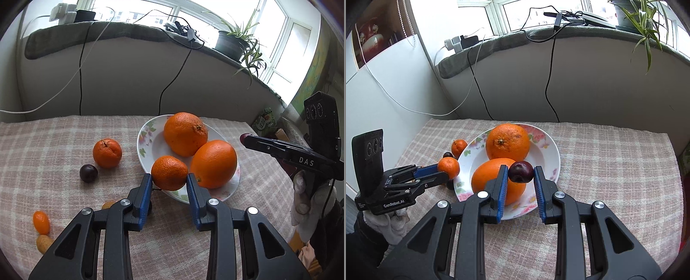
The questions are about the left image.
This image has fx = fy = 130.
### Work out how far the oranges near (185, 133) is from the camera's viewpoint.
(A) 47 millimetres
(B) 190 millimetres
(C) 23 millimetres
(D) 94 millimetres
(B)

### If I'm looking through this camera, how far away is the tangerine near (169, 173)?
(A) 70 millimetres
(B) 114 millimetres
(B)

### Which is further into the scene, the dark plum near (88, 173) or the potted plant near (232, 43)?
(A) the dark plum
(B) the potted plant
(B)

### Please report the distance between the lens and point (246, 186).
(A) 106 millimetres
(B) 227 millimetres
(B)

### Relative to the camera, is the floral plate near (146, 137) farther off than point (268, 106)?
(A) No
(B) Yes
(A)

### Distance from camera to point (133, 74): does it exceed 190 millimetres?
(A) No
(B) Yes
(B)

